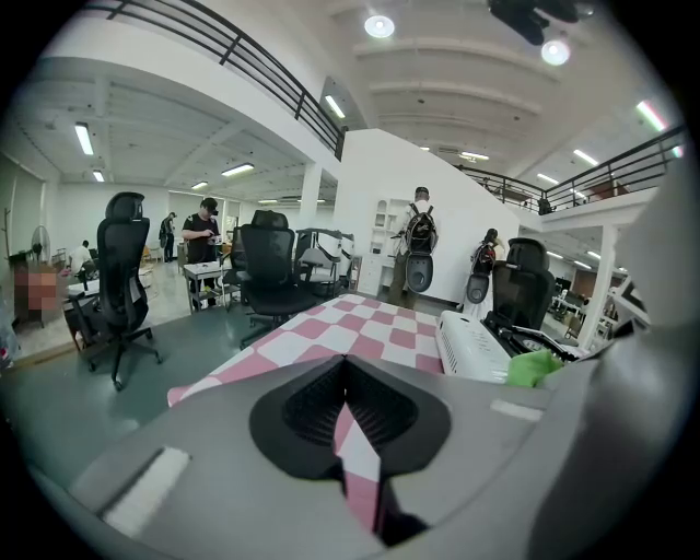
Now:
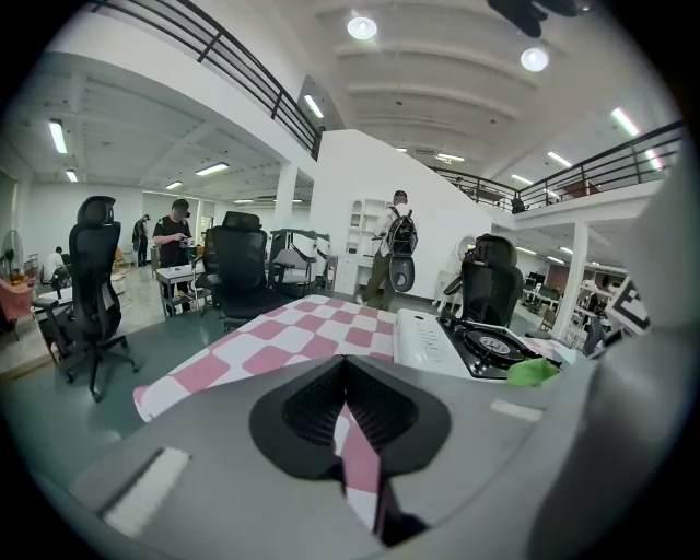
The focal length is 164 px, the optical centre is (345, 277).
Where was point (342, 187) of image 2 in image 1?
[367, 187]
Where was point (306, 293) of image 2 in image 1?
[333, 292]
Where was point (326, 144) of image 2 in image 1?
[349, 144]
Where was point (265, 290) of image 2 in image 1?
[291, 288]
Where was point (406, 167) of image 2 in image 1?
[430, 166]
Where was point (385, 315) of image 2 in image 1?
[423, 317]
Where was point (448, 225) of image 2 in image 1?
[475, 226]
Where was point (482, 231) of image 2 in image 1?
[511, 233]
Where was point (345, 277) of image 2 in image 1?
[368, 277]
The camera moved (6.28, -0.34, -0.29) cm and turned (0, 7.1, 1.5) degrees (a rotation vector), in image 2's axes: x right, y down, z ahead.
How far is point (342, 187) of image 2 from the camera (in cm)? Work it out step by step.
Match in image 1: (367, 187)
Lens distortion: too large to triangulate
Estimated depth ≈ 329.9 cm
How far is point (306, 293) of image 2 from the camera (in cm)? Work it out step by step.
Match in image 1: (333, 292)
Lens distortion: small
Corrected for the turn = (333, 292) rotated by (0, -7.1, -1.5) degrees = (313, 293)
Disparity in x = 313 − 306 = 7 px, too small to triangulate
Estimated depth ≈ 251.5 cm
